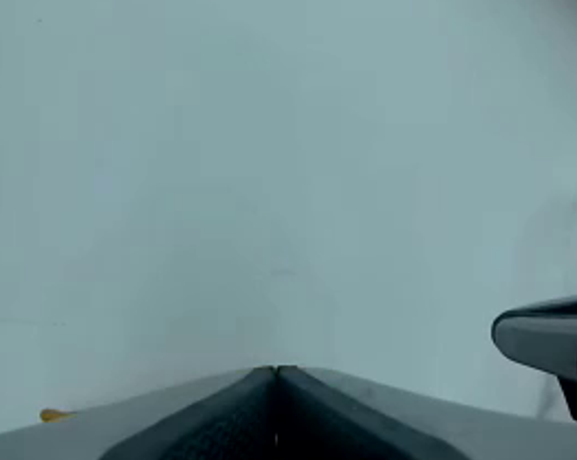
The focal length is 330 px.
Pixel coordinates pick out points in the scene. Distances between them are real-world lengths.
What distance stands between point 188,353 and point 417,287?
1.672ft

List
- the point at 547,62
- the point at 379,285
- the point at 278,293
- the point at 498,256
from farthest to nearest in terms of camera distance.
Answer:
the point at 547,62 → the point at 498,256 → the point at 379,285 → the point at 278,293

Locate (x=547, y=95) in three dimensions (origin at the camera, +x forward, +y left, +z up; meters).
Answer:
(1.086, -1.037, 0.515)

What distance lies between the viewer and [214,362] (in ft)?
1.74

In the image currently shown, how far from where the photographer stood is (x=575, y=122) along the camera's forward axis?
4.066 feet

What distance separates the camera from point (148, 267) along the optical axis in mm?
480

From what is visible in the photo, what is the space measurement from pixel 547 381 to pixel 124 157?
165.3 centimetres

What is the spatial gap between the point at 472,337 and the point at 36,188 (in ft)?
3.41

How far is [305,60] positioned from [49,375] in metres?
0.69

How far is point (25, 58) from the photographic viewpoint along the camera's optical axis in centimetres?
37.8

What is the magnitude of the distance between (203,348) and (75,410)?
0.23 meters

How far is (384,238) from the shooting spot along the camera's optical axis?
68.6cm

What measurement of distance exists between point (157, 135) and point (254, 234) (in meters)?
0.22

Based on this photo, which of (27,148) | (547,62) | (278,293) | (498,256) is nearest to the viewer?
(27,148)

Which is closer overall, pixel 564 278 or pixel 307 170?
pixel 307 170

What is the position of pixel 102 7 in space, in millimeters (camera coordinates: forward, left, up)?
(422, 297, 354)

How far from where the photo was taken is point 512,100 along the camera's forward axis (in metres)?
0.94

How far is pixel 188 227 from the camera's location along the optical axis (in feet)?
1.66

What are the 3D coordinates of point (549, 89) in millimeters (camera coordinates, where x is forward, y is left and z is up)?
(1102, -1071, 554)

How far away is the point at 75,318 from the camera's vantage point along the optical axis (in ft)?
1.42

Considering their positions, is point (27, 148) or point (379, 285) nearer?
point (27, 148)

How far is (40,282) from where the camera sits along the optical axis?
16.12 inches

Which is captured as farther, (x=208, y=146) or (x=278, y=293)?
(x=278, y=293)
